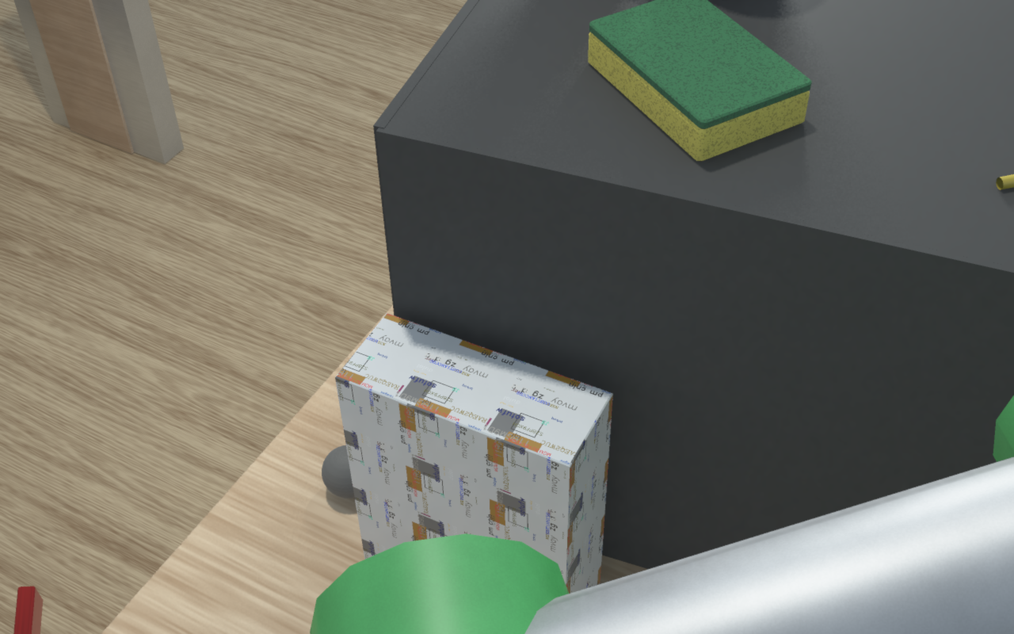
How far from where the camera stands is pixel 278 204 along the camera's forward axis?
250.0 centimetres

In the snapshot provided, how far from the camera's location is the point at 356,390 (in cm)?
75.9

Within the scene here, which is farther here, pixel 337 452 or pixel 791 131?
pixel 337 452

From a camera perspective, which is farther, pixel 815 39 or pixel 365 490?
pixel 365 490

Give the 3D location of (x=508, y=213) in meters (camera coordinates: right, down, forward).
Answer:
(0.001, -0.059, 0.712)

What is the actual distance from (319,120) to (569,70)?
2.022 metres

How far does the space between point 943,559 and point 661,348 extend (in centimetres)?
33.5

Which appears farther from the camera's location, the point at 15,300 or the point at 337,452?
the point at 15,300

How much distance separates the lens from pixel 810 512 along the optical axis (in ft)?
2.600

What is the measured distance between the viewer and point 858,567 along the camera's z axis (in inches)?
16.59

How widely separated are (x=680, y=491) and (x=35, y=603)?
47.2 centimetres

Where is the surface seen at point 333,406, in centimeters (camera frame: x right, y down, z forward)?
(-14.0, 7.2, 101.2)

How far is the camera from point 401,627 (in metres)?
0.433

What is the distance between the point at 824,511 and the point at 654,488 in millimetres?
111

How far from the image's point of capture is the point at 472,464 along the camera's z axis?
29.64 inches

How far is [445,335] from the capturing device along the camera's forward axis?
783mm

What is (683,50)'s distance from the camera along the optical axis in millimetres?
708

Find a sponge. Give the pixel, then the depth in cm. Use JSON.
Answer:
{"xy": [698, 74], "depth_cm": 69.1}
